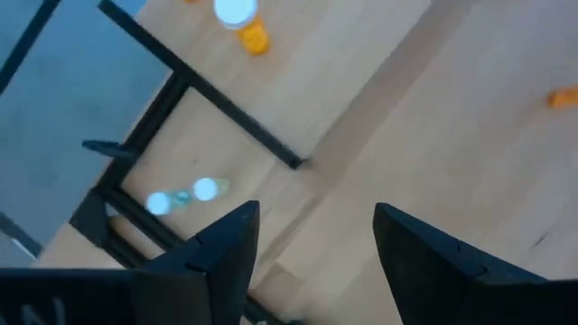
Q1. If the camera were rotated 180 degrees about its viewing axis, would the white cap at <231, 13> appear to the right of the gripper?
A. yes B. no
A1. A

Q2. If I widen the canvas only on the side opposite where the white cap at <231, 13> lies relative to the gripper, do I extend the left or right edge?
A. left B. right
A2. B

